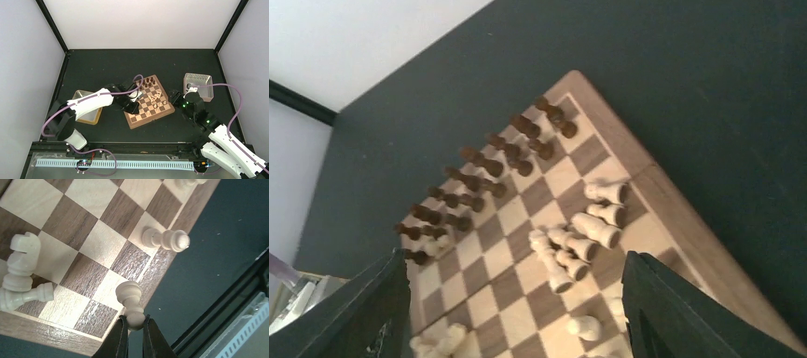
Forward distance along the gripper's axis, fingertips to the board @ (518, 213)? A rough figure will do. 0.21 m
